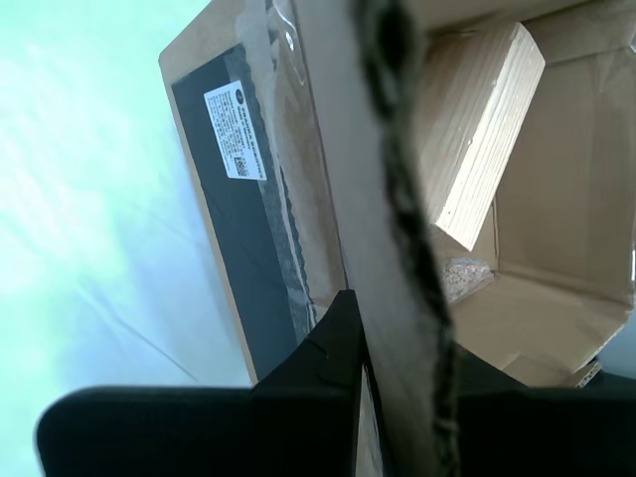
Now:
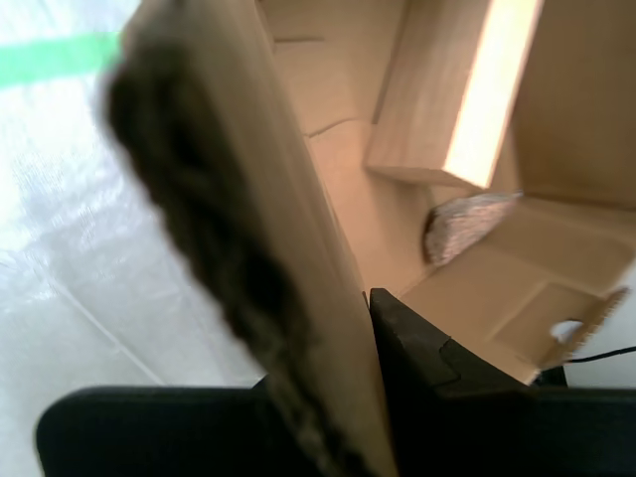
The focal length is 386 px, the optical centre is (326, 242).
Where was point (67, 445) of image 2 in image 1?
on the gripper
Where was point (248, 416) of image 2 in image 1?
on the gripper
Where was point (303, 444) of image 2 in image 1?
on the gripper
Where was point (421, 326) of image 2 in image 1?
on the gripper
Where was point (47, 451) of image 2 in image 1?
on the gripper
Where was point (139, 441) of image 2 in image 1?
on the gripper
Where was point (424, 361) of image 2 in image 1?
on the gripper
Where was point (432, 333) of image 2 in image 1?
on the gripper
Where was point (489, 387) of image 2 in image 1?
on the gripper
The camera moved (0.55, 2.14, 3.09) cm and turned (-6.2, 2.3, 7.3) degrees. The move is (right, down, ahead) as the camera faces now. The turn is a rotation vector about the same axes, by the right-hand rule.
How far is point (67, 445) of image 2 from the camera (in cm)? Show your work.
In image 1: it moves with the camera, so can't triangulate
Estimated depth ≈ 3.3 cm
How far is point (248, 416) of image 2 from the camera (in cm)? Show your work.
In image 1: it moves with the camera, so can't triangulate
Estimated depth ≈ 3.2 cm
